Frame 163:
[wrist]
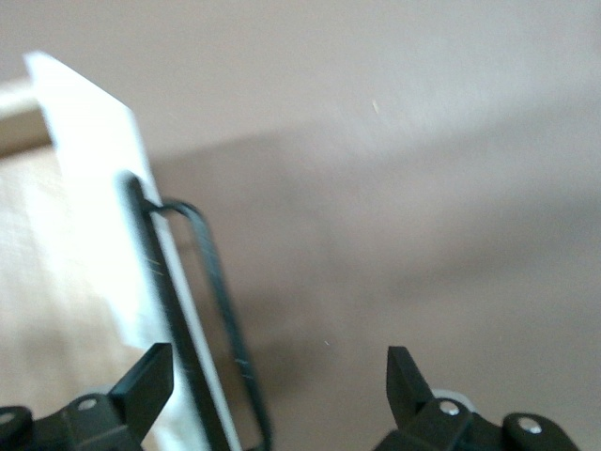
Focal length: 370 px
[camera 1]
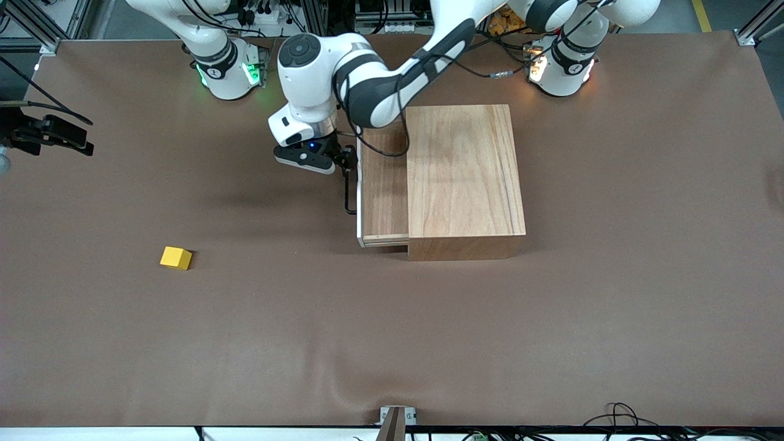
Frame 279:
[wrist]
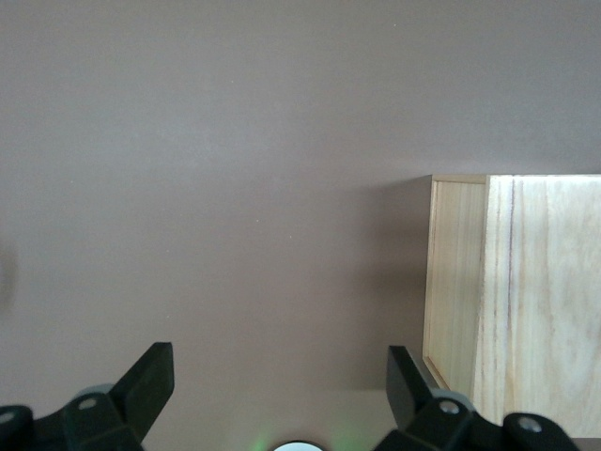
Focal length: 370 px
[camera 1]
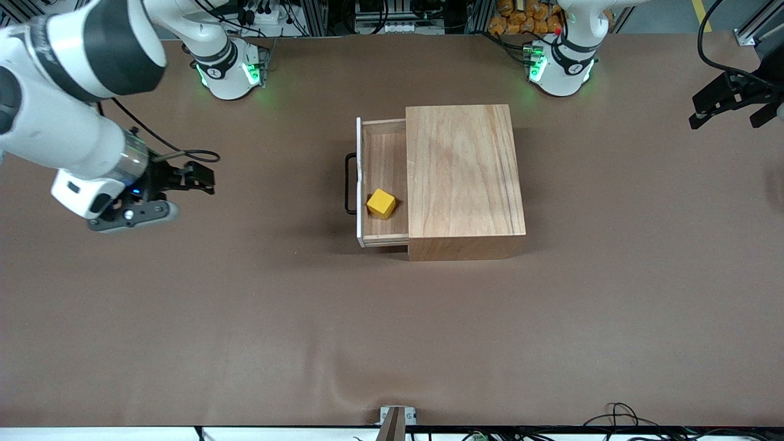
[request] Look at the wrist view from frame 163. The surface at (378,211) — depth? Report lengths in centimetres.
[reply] 35.6 cm
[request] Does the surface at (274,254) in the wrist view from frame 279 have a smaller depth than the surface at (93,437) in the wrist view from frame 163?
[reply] No
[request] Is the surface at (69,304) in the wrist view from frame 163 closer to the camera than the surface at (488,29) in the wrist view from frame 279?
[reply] Yes
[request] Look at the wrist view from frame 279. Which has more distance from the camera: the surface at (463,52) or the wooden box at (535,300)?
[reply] The surface at (463,52)
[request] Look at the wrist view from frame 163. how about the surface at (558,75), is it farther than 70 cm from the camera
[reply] No
